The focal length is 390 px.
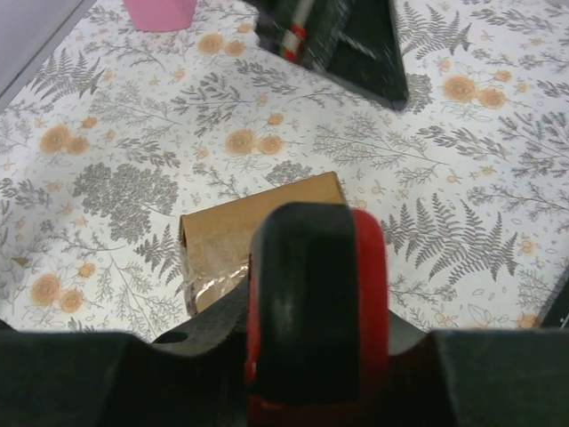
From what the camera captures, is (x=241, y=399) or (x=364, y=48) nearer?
(x=241, y=399)

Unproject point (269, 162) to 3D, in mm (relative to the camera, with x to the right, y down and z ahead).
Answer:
(-18, -65, 490)

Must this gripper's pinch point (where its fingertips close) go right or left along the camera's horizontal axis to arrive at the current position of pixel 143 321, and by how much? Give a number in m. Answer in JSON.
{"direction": "left", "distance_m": 0.167}

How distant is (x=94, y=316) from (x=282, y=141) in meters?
0.310

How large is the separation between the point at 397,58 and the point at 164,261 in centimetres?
34.9

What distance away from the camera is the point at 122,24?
62.7 cm

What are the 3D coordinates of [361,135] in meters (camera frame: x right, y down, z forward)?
(0.097, -0.098, 0.481)

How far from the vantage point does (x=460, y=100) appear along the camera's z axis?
474 mm

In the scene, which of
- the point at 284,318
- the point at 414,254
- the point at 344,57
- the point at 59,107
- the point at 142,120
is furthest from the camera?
the point at 59,107

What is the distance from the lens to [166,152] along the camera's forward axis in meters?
0.523

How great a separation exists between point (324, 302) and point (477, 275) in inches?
15.55

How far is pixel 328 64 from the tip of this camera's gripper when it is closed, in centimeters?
13.5

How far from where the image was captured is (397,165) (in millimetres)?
459

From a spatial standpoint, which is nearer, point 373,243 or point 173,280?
point 373,243

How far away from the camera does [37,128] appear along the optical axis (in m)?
0.578

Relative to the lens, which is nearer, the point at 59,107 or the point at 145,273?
the point at 145,273

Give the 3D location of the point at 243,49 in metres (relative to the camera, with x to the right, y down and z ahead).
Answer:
(-0.060, -0.239, 0.565)

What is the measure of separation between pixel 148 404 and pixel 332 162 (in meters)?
0.447

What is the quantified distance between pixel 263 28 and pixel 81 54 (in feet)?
1.595

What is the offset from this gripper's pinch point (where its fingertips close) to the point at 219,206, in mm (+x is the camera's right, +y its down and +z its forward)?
(-51, -25, 125)

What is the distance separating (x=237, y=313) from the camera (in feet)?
0.303

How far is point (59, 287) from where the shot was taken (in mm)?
479

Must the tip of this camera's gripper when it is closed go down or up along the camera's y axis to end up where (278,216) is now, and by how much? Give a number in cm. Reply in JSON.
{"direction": "up", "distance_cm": 1.9}

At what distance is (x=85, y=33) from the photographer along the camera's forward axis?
24.92 inches

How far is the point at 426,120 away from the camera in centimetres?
47.3

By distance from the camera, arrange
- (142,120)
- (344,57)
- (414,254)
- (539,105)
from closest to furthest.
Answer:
1. (344,57)
2. (414,254)
3. (539,105)
4. (142,120)

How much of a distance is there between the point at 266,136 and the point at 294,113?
4.9 cm
